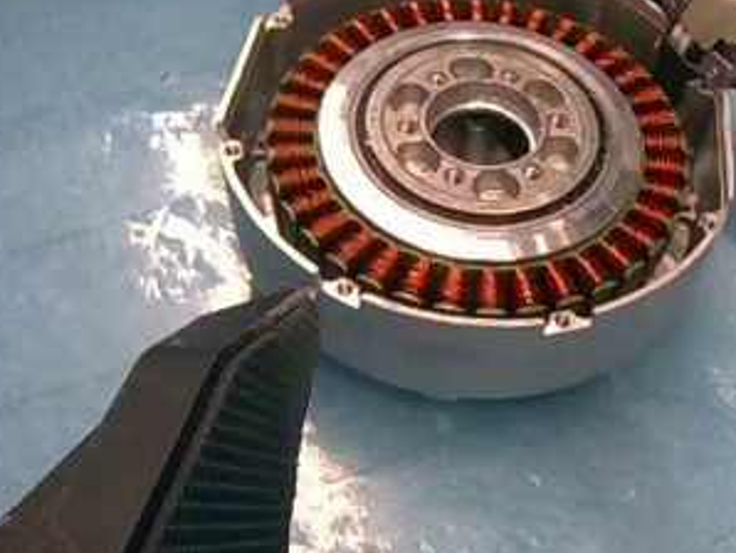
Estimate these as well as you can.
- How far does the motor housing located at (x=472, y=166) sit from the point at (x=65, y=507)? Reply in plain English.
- About 0.110 m apart.
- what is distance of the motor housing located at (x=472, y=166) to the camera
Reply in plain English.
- 0.167 m or so.
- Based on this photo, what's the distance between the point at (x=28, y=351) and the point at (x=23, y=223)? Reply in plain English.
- ~0.030 m
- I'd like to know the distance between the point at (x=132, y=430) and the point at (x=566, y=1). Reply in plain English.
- Close to 0.147 m.
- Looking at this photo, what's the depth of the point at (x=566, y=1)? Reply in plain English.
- Its depth is about 0.194 m.
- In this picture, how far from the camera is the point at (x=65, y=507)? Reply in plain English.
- Close to 0.069 m.
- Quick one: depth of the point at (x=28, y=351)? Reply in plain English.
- Approximately 0.190 m.
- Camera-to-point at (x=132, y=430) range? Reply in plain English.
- It's about 0.075 m away.
